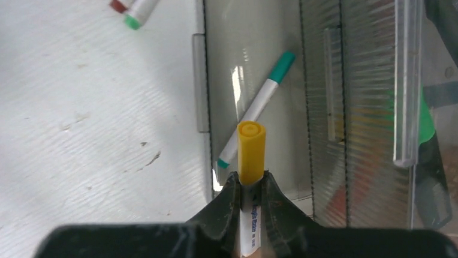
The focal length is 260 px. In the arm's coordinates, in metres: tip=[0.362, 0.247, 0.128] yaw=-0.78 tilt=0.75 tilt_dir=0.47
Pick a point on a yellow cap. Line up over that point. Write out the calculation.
Yellow cap: at (250, 150)
Where the gripper would land: (225, 148)
Error right in the picture ~ -0.010 m, ignoring height (the point only appears right of the landing spot because of the viewpoint)
Error up in the picture ~ 0.023 m
Picture right, in the arm's axes = (cos(yaw), sin(yaw)) = (cos(-0.78), sin(-0.78)) = (0.711, -0.703)
Picture up, in the arm's axes = (-sin(yaw), cos(yaw)) = (0.703, 0.711)
Move = error right * picture right + error up * picture up = -0.010 * (0.711, -0.703) + 0.023 * (0.703, 0.711) = (0.009, 0.023) m
Target = tip + move = (0.362, 0.247) + (0.009, 0.023) = (0.371, 0.270) m
Distance to move = sqrt(0.009**2 + 0.023**2) = 0.025 m
Lined up before the move (within 0.02 m)? 0.025 >= 0.02, so no
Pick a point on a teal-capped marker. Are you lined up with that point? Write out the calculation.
Teal-capped marker: at (258, 108)
Where the gripper would land: (225, 148)
Error right in the picture ~ 0.031 m
Error up in the picture ~ 0.036 m
Picture right, in the arm's axes = (cos(yaw), sin(yaw)) = (cos(-0.78), sin(-0.78)) = (0.711, -0.703)
Picture up, in the arm's axes = (-sin(yaw), cos(yaw)) = (0.703, 0.711)
Move = error right * picture right + error up * picture up = 0.031 * (0.711, -0.703) + 0.036 * (0.703, 0.711) = (0.047, 0.004) m
Target = tip + move = (0.362, 0.247) + (0.047, 0.004) = (0.409, 0.251) m
Distance to move = sqrt(0.047**2 + 0.004**2) = 0.047 m
Lined up (within 0.02 m)? 0.047 >= 0.02, so no
